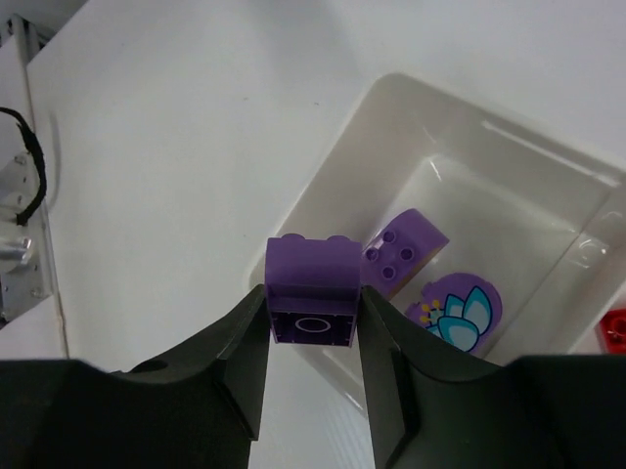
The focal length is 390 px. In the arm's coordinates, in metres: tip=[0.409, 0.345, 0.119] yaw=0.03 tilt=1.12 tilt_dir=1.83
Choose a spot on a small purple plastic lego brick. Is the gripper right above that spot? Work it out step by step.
Small purple plastic lego brick: pixel (311, 274)
Where the gripper would land: (312, 294)
Gap right in the image ≈ 0.012 m
Gap up in the image ≈ 0.005 m
Image right, in the arm's axes = (cos(yaw), sin(yaw)) = (cos(0.03), sin(0.03)) = (1.000, 0.030)
Image up, in the arm's axes = (-sin(yaw), cos(yaw)) = (-0.030, 1.000)
Move = gap right · image right + gap up · image up = 0.012 · (1.000, 0.030) + 0.005 · (-0.030, 1.000) = (0.012, 0.005) m
Target = tip + move = (0.409, 0.345) + (0.012, 0.005) = (0.421, 0.350) m
Length of the move = √(0.012² + 0.005²) = 0.013 m
Lined up (within 0.02 m)? 0.013 < 0.02, so yes
